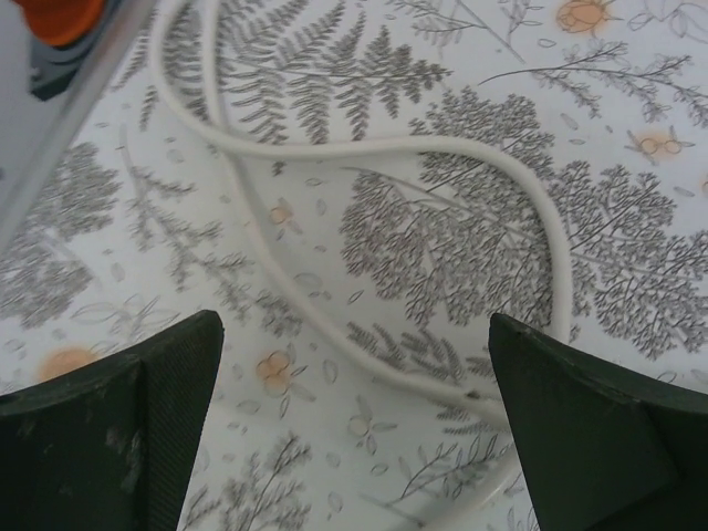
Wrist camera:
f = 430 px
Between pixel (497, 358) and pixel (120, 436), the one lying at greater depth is pixel (497, 358).
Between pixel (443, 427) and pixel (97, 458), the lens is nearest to pixel (97, 458).
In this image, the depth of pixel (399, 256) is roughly 7.2 in.
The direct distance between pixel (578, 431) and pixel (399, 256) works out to 4.1 in.
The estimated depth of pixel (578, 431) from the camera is 3.5 in.
